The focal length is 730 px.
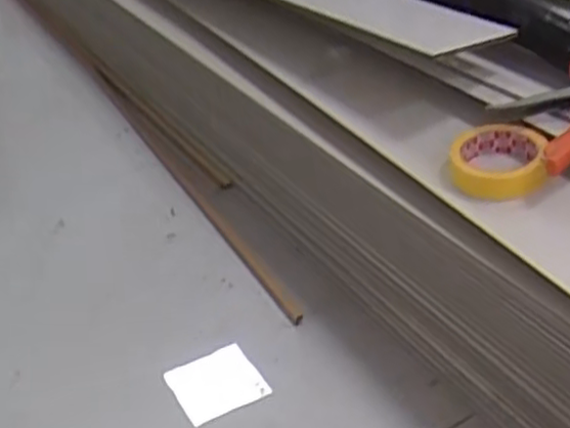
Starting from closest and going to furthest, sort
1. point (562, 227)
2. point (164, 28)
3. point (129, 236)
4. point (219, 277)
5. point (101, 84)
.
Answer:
point (562, 227), point (219, 277), point (129, 236), point (164, 28), point (101, 84)

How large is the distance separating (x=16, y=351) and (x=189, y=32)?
734 millimetres

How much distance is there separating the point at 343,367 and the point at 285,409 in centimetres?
9.2

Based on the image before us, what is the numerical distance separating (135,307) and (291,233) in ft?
0.891

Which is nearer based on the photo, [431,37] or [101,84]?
[431,37]

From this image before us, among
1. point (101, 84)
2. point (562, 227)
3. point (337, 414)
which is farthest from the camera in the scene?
point (101, 84)

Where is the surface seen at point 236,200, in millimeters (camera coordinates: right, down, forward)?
(-86, -25, 1330)

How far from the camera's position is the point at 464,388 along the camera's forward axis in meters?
0.854

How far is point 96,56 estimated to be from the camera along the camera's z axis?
207.0 centimetres

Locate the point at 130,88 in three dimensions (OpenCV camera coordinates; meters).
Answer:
(-0.404, -0.329, 1.946)

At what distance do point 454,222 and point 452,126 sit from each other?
175 millimetres

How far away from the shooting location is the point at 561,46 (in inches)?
35.24

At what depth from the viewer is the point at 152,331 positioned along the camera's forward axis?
1068mm

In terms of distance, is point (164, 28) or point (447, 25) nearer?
point (447, 25)

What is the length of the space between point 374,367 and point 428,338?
0.078 metres

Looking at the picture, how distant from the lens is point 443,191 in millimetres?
803

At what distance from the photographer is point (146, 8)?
1.677 metres

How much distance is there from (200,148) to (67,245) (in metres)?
0.349

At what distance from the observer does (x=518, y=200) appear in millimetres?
740

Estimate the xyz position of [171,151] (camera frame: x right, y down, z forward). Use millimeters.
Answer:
(-240, -133, 1566)

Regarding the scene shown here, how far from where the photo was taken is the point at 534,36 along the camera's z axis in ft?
2.860

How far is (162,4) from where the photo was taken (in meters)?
1.658

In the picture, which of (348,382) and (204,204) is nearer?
(348,382)
